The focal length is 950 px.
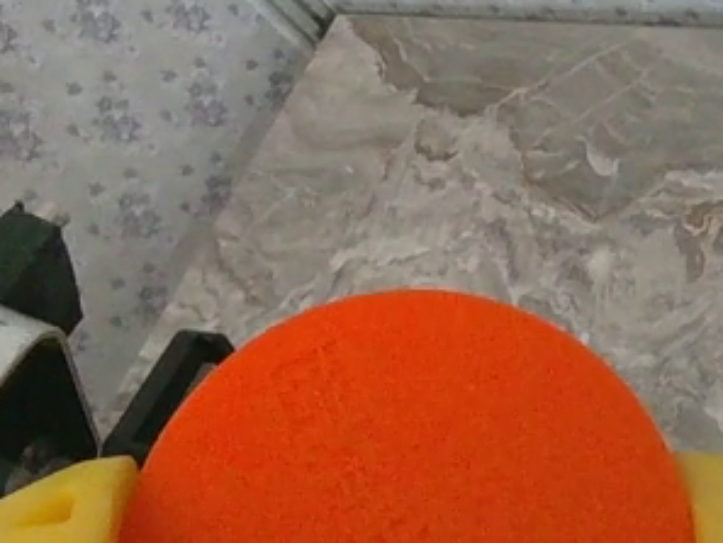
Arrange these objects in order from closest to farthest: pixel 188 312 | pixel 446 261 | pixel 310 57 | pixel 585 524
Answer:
pixel 585 524, pixel 446 261, pixel 188 312, pixel 310 57

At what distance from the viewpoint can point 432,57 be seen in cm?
72.9

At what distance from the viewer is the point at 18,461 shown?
0.391 ft

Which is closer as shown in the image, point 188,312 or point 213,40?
point 188,312

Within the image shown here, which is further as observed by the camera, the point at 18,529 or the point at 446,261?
the point at 446,261

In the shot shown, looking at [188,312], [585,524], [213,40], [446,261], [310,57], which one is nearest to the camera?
[585,524]

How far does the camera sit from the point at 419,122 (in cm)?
70.0

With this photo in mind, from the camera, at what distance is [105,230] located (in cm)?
81.7

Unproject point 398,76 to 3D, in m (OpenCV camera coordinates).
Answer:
(0.029, -0.155, 0.744)

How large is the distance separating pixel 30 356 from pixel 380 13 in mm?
751

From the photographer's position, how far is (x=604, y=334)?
525 millimetres

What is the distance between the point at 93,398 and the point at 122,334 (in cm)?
5.9

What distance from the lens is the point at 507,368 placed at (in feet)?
0.264

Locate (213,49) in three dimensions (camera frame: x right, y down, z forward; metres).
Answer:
(-0.134, -0.200, 0.841)

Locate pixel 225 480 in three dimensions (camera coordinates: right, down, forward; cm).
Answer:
(-1.1, 1.6, 7.8)

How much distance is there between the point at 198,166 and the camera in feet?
2.823

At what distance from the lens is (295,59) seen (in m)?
0.901

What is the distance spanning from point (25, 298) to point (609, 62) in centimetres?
54.4

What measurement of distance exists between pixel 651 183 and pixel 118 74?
0.460m

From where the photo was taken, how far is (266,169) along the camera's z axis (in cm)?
79.7

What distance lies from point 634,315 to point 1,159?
0.500m

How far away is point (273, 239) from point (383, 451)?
0.673m

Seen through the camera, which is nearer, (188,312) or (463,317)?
(463,317)
